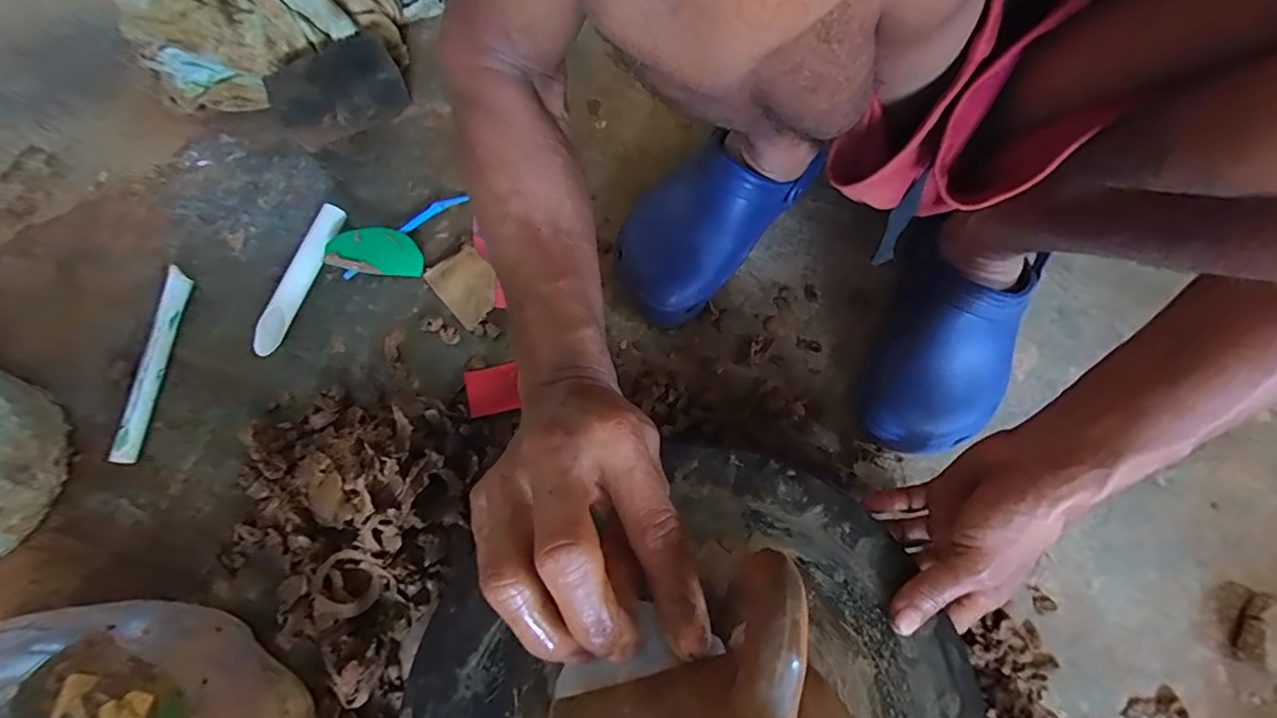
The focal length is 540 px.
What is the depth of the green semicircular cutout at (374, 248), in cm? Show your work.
Opposite edges: (326, 247), (424, 259)
Physical size ~ 9.4 cm
Apparent size = sqrt((424 - 326)**2 + (259 - 247)**2) = 99 px
Distance = focal length * physical size / apparent size = 540 * 9.4 / 99 = 51.3 cm
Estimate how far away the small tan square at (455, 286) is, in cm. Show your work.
Opposite edges: (435, 264), (483, 320)
Physical size ~ 6.9 cm
Apparent size = sqrt((483 - 435)**2 + (320 - 264)**2) = 74 px
Distance = focal length * physical size / apparent size = 540 * 6.9 / 74 = 50.4 cm
